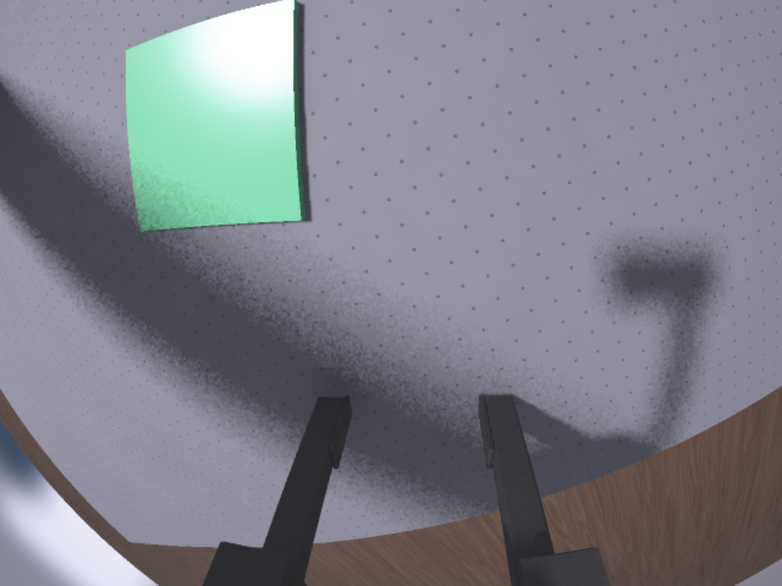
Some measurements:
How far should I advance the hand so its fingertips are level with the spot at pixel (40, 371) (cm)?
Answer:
2.0
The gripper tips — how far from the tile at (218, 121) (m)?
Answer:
0.151
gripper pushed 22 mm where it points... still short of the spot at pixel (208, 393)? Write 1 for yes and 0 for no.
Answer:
0
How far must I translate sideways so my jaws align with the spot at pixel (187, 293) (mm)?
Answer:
left by 111
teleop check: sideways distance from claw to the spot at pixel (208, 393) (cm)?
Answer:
left by 11.7
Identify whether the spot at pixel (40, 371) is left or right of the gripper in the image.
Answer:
left
